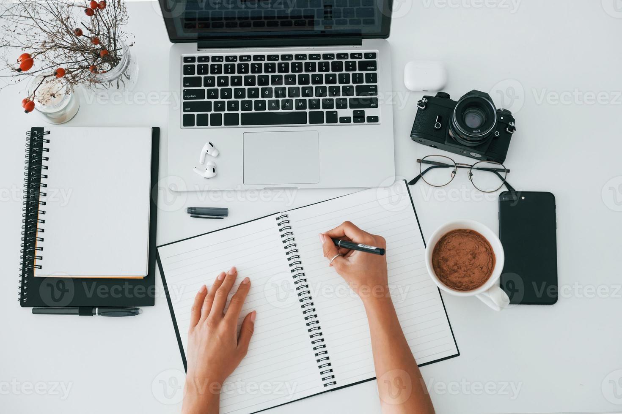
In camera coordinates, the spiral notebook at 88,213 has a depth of 85.9 cm.
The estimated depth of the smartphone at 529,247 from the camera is 85.5 cm.
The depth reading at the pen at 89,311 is 85.0 cm.
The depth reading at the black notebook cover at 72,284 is 85.6 cm.
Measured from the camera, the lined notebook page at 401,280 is 86.0 cm away.
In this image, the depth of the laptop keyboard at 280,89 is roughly 87.5 cm.
